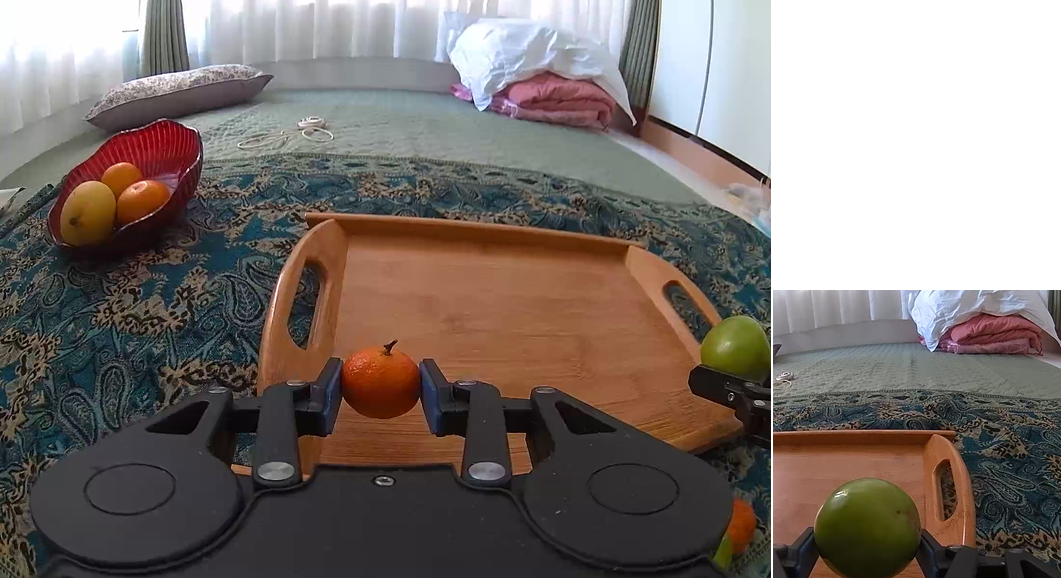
I'd like the distance from the camera to the point at (877, 455). Give it in centimeters. Reply in plain English. -> The camera sees the point at (877, 455) at a depth of 32.7 cm.
I'd like the distance from the camera to the green apple at pixel (868, 529). Give it in centimeters. Reply in plain English. -> The camera sees the green apple at pixel (868, 529) at a depth of 10.5 cm.
I'd like the distance from the camera to the point at (982, 479). Give it in centimeters. Reply in plain English. -> The camera sees the point at (982, 479) at a depth of 29.3 cm.
I'd like the distance from the camera to the point at (873, 485). Give it in centimeters. Reply in plain English. -> The camera sees the point at (873, 485) at a depth of 12.0 cm.
I'd like the distance from the camera to the point at (824, 380). Give it in centimeters. Reply in plain English. -> The camera sees the point at (824, 380) at a depth of 75.7 cm.
I'd like the distance from the camera to the point at (829, 333). Give it in centimeters. Reply in plain English. -> The camera sees the point at (829, 333) at a depth of 154.6 cm.
Which is farther from the spot the photo was taken from, the point at (1038, 327) or the point at (954, 422)? Reply in plain English. -> Measured from the camera, the farther of the point at (1038, 327) and the point at (954, 422) is the point at (1038, 327).
